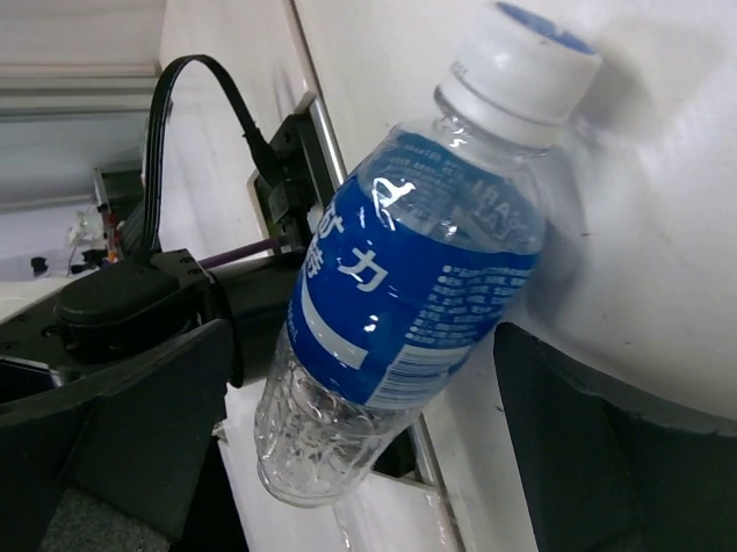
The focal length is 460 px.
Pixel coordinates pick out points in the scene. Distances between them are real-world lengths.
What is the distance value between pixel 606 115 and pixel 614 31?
19 millimetres

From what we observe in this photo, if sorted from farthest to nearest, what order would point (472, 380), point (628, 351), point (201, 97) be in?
point (201, 97) → point (472, 380) → point (628, 351)

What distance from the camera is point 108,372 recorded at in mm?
98

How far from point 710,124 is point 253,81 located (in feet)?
0.842

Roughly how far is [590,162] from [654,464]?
8.3 centimetres

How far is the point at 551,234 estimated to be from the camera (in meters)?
0.134

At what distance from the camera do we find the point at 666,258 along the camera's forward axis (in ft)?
0.356

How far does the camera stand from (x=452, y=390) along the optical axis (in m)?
0.194

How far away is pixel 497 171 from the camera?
10.8cm

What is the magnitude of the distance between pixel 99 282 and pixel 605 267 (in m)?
0.179

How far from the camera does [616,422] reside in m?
0.072

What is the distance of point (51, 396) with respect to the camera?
8.6cm

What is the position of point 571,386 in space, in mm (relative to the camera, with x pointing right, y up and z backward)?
(40, -22, -89)

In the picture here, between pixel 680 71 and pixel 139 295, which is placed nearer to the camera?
pixel 680 71

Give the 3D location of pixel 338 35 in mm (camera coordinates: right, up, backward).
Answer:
(-14, 109, -205)

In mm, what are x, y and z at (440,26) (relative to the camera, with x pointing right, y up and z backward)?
(25, 85, -153)

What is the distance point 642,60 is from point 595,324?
6.9cm

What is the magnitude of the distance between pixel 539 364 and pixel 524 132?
0.053 m

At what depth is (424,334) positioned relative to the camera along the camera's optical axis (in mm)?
118

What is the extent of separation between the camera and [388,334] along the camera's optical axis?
12.0 cm

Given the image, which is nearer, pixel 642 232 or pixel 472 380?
pixel 642 232

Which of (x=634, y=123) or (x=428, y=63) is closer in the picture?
(x=634, y=123)

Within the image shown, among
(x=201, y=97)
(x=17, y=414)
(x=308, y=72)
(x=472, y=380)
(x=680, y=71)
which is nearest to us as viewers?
(x=17, y=414)
